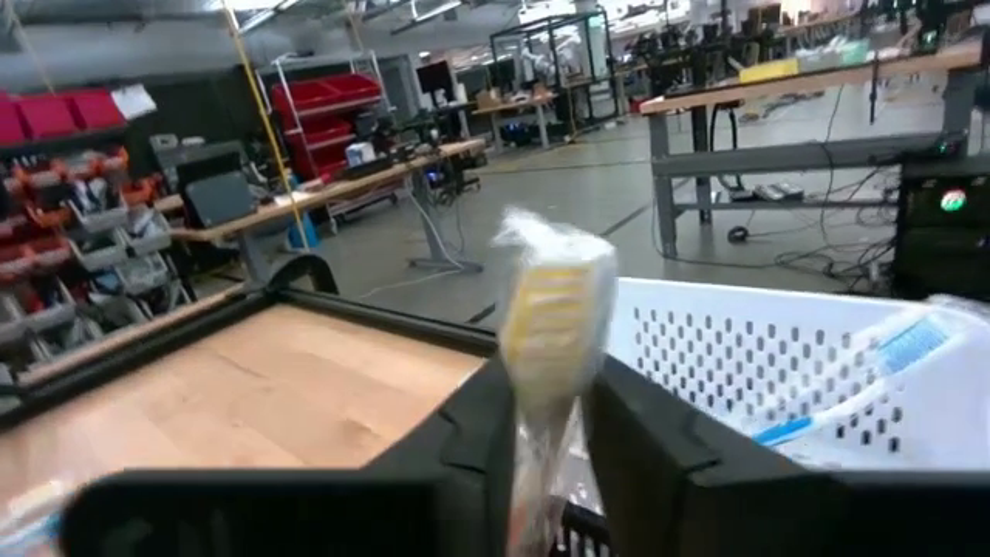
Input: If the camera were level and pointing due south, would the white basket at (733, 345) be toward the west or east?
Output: west
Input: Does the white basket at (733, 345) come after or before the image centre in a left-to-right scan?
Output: after
